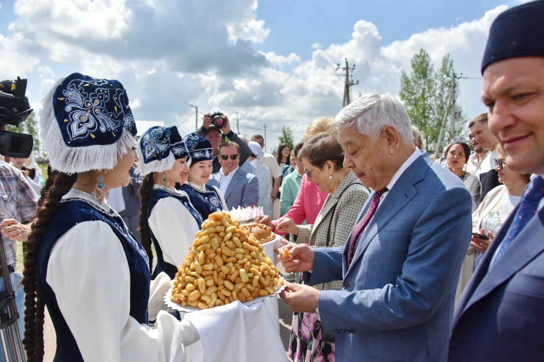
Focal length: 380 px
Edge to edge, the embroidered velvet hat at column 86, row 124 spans 9.2 inches.
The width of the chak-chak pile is 10.2 inches.
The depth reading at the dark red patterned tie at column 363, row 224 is 40.5 inches.
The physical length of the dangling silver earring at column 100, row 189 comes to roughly 3.4 inches.
